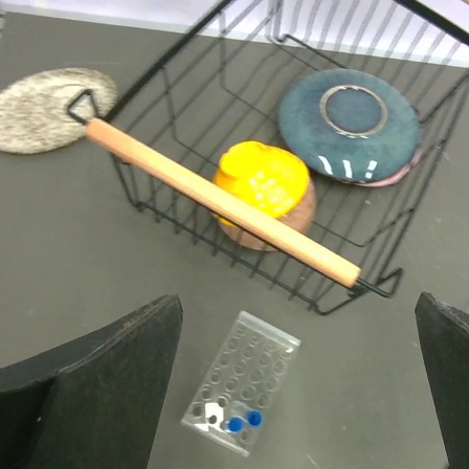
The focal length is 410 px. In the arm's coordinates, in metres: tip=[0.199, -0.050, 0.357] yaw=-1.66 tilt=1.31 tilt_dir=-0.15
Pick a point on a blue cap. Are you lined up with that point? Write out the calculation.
Blue cap: at (254, 418)
Spot straight below the gripper: (233, 394)
Offset right in the image ≈ 0.017 m
Offset up in the image ≈ -0.026 m
Image right, in the arm's axes = (cos(yaw), sin(yaw)) = (cos(-1.66), sin(-1.66)) = (-0.089, -0.996)
Image up, in the arm's axes = (-sin(yaw), cos(yaw)) = (0.996, -0.089)
Move = offset right × image right + offset up × image up = 0.017 × (-0.089, -0.996) + (-0.026) × (0.996, -0.089) = (-0.027, -0.015) m
Goal = tip + move = (0.199, -0.050) + (-0.027, -0.015) = (0.172, -0.065) m
Length of the move = √((-0.027)² + (-0.015)²) = 0.031 m
Lined up (within 0.02 m)? 0.031 ≥ 0.02, so no
